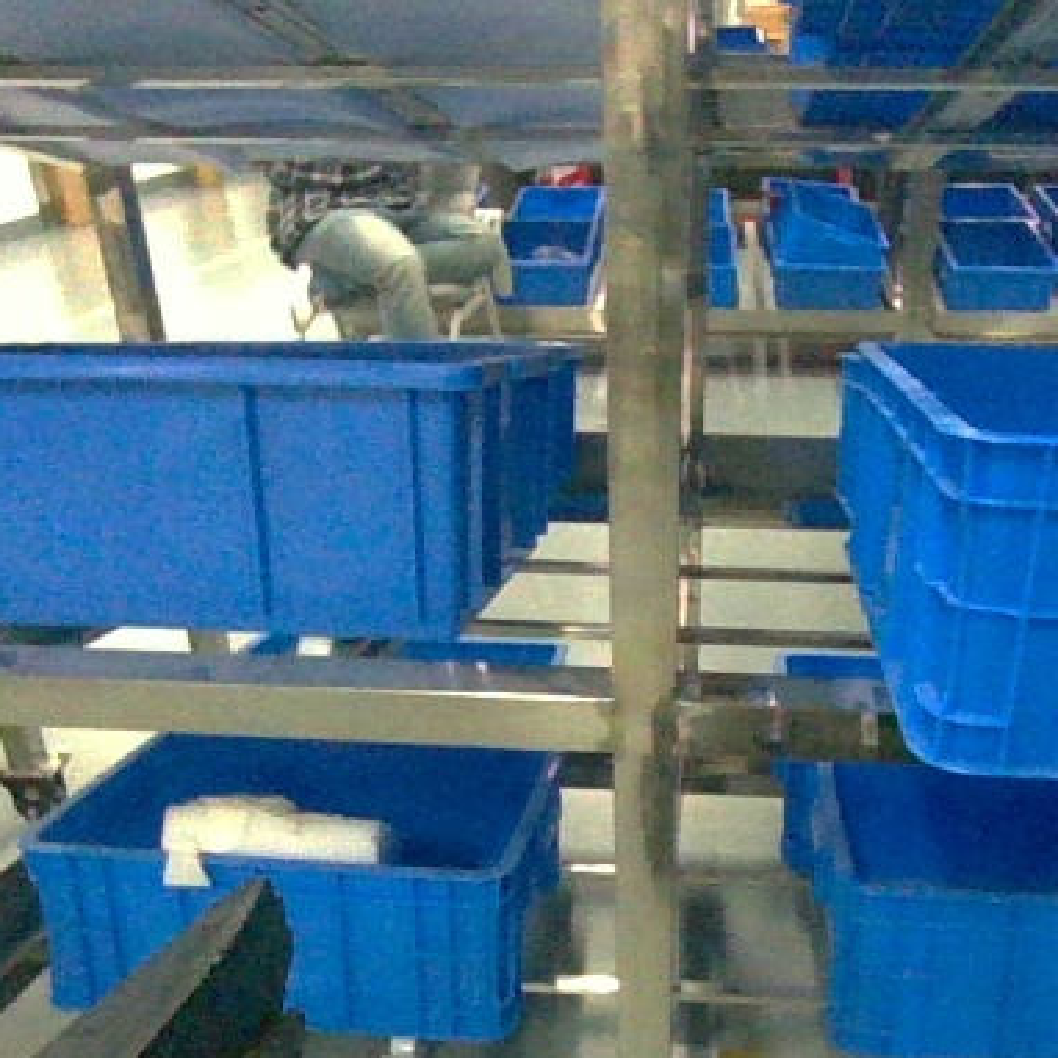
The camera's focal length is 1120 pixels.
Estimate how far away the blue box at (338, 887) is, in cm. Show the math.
Physical size ≈ 41.3 cm
Opposite edges: (33, 869), (530, 899)
Apparent size = sqrt((530 - 33)^2 + (899 - 869)^2) = 498 px
Distance = focal length * physical size / apparent size = 1120 * 41.3 / 498 = 92.9 cm
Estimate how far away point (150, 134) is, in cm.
98.2
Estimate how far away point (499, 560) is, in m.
0.786
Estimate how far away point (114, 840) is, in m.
1.008
